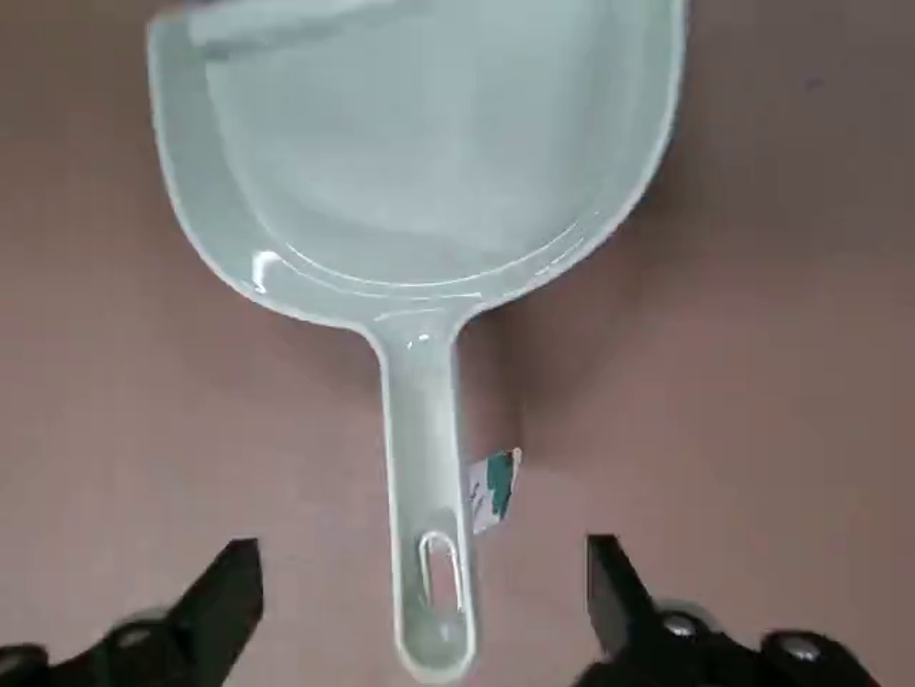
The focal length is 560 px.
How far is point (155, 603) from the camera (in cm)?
32.9
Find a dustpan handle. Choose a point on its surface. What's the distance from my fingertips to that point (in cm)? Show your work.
Where the fingertips would meet: pixel (429, 540), depth: about 15.6 cm
Dustpan handle: pixel (426, 487), depth: about 20.7 cm
Ahead = object depth - fingertip depth = 20.7 - 15.6 = 5.1 cm
Right of the fingertips: about -0.4 cm
Down from the fingertips: about -0.2 cm
Straight-line distance = sqrt(ahead^2 + right^2 + down^2) = sqrt(5.1^2 + (-0.4)^2 + (-0.2)^2) = 5.1 cm
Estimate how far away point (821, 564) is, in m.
0.256
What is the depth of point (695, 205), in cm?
24.8
